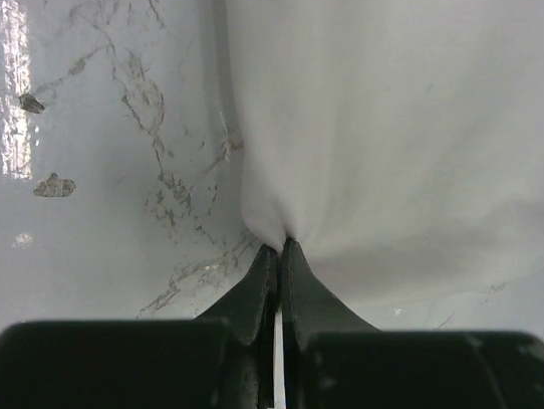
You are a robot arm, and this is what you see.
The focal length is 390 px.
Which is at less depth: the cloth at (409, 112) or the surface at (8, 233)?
surface at (8, 233)
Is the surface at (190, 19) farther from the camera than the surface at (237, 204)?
no
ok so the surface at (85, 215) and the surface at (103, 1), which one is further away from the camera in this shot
surface at (85, 215)
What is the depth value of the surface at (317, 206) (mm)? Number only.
146
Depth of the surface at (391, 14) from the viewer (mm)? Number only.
127
